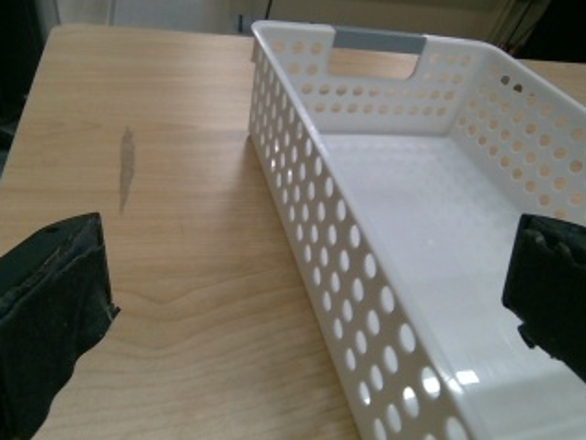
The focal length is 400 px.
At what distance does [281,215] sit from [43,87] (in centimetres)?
22.7

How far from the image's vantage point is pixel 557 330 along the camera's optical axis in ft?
0.270

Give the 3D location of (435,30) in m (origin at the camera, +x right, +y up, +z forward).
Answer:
(0.598, 0.801, 1.733)

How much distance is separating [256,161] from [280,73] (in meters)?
0.084

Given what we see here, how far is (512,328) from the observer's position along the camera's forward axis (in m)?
0.236

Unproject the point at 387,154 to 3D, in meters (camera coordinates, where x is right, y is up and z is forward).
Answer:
(0.078, 0.055, 0.341)

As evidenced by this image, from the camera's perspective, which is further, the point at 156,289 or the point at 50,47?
the point at 50,47

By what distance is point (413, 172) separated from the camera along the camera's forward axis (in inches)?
12.97

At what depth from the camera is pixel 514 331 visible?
0.235 metres

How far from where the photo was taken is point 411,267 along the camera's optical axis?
0.255 meters

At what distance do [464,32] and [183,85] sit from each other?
5.839 ft

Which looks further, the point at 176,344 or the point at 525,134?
the point at 525,134

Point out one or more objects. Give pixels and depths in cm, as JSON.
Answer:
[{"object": "basket wall", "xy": [335, 274], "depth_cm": 18.4}]

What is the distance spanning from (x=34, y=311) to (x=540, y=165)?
33.5cm

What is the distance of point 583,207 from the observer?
0.917 feet

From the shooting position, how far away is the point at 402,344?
0.139 meters

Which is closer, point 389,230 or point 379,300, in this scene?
point 379,300

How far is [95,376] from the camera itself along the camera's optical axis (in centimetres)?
16.7
